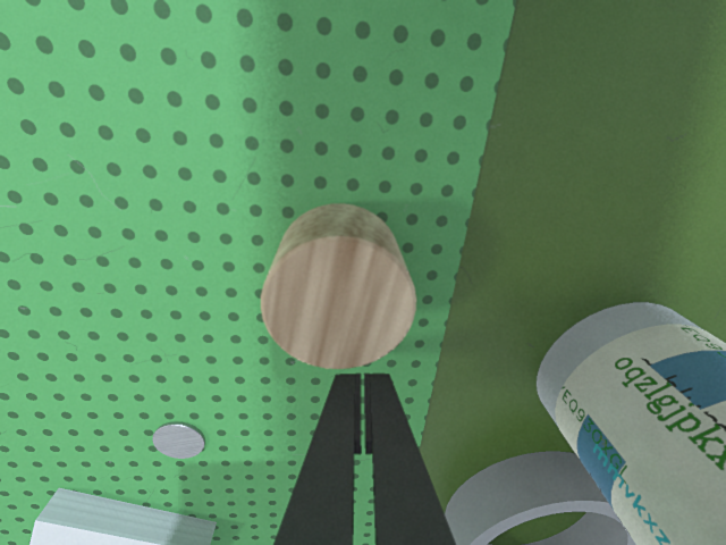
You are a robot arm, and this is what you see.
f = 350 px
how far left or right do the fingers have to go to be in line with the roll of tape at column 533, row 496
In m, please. 0.077 meters right
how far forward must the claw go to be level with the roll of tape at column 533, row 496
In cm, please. roughly 0.7 centimeters
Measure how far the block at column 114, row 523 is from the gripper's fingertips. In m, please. roughly 0.145 meters
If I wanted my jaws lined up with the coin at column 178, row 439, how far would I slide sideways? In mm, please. 79 millimeters left
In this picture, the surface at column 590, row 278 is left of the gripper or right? right
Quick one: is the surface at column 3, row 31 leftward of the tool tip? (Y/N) Y
